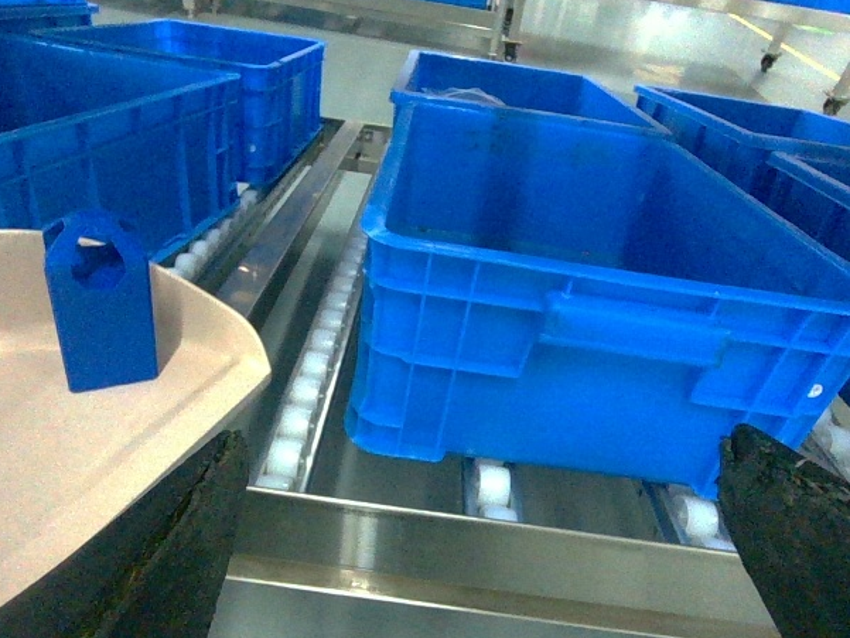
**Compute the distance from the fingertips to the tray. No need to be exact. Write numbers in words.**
Twenty-four centimetres.

